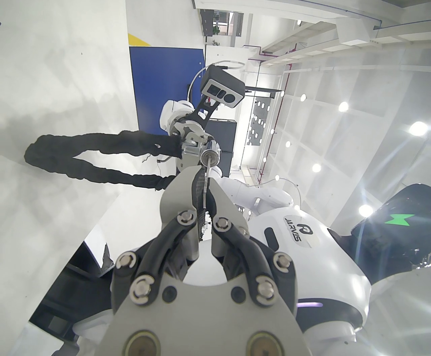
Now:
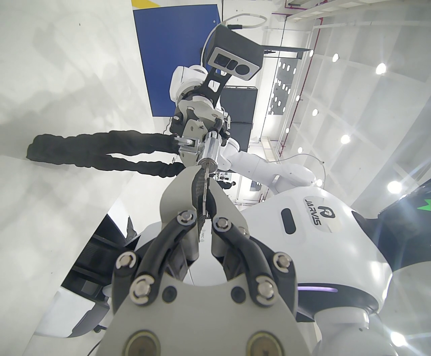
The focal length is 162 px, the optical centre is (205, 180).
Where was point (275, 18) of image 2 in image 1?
[251, 63]
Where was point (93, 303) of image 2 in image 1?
[62, 342]
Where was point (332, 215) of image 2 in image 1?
[310, 232]
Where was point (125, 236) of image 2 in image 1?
[100, 265]
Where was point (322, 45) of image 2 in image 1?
[291, 87]
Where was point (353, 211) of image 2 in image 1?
[328, 228]
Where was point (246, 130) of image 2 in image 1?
[227, 159]
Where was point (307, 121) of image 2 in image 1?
[281, 151]
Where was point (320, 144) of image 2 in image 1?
[295, 172]
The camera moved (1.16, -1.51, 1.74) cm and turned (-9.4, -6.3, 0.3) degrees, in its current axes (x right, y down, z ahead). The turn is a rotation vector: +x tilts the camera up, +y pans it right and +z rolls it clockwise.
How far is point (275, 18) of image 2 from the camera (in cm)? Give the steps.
In image 1: (251, 63)
Lens distortion: too large to triangulate
Estimated depth ≈ 500.5 cm
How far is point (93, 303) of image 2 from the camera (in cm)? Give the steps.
In image 1: (62, 342)
Lens distortion: too large to triangulate
Estimated depth ≈ 63.7 cm
